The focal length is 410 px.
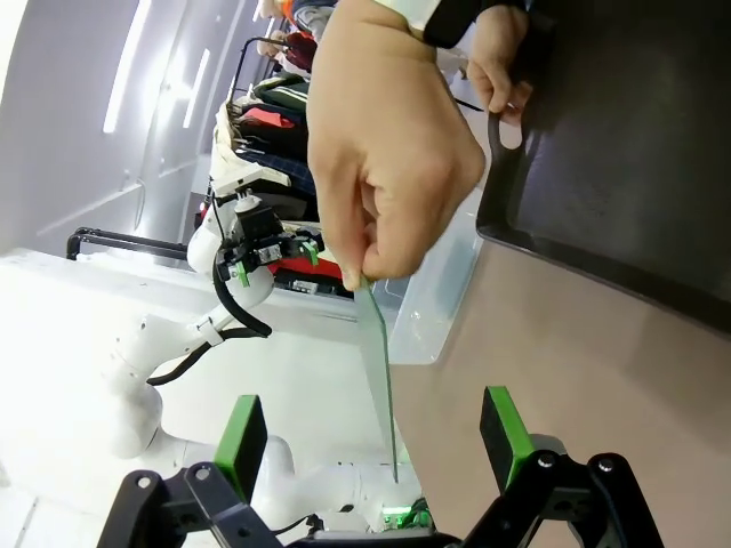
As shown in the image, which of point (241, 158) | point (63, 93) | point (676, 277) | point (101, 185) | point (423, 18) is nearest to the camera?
point (423, 18)

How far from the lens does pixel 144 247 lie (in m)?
1.947

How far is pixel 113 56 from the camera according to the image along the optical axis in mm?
2322

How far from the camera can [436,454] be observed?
60.4cm

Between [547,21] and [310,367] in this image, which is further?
[310,367]

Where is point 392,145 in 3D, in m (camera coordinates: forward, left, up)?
(0.192, -0.012, 0.066)

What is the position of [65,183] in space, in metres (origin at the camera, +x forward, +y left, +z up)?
(2.207, 2.030, 0.672)

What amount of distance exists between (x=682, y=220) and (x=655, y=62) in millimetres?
144

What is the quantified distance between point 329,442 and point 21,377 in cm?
167.0

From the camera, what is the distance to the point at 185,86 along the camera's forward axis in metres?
4.138

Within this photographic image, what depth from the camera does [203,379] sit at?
1.775 metres

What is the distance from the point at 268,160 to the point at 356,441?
1.405 m

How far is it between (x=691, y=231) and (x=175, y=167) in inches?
213.25

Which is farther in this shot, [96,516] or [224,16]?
[224,16]

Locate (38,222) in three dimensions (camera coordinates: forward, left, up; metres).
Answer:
(1.967, 2.038, 0.378)

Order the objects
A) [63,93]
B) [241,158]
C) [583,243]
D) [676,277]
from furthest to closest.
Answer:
1. [63,93]
2. [241,158]
3. [583,243]
4. [676,277]

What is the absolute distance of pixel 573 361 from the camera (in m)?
0.381

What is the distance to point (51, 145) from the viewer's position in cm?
192.7

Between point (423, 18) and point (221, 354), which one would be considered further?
point (221, 354)

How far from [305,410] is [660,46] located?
193.3cm

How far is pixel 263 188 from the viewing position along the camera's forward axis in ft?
5.655

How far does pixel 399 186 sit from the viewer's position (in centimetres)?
19.5

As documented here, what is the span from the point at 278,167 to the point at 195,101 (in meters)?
4.078
